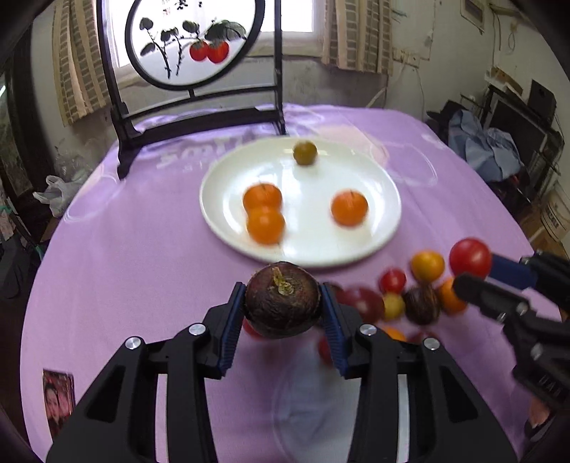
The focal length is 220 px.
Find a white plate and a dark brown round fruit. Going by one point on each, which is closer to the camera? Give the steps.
White plate: at (313, 240), depth ≈ 24.2 cm
Dark brown round fruit: at (281, 295), depth ≈ 10.6 cm
Depths: 10.6 < 24.2
Answer: dark brown round fruit
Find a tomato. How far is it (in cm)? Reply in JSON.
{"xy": [392, 282], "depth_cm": 19.3}
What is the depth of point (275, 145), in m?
0.347
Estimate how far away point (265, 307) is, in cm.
10.3
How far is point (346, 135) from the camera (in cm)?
40.3
